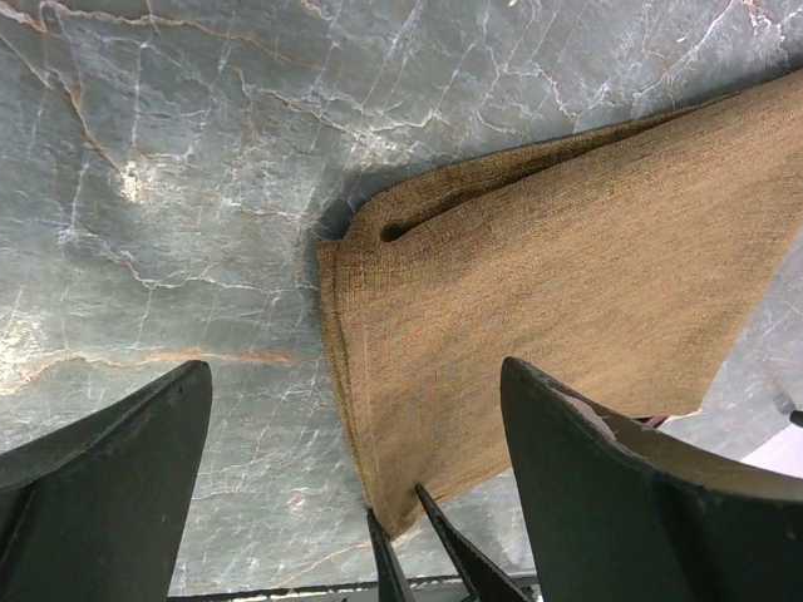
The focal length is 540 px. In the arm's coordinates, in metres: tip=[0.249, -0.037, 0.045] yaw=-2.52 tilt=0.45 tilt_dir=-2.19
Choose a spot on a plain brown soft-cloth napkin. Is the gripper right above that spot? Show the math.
Plain brown soft-cloth napkin: at (579, 253)
Where the gripper would land: (302, 286)
Error right in the image ≈ 0.113 m
Error up in the image ≈ -0.017 m (measured parallel to the ground, though from here the point appears above the landing spot)
Image right, in the arm's axes = (cos(yaw), sin(yaw)) = (cos(-2.52), sin(-2.52)) = (-0.813, -0.582)
Image up, in the arm's axes = (-sin(yaw), cos(yaw)) = (0.582, -0.813)
Move = error right * image right + error up * image up = 0.113 * (-0.813, -0.582) + (-0.017) * (0.582, -0.813) = (-0.102, -0.052) m
New position = tip + move = (0.249, -0.037) + (-0.102, -0.052) = (0.147, -0.089) m
Distance to move = sqrt((-0.102)^2 + (-0.052)^2) = 0.114 m
Lined up (within 0.02 m)? 0.114 >= 0.02, so no
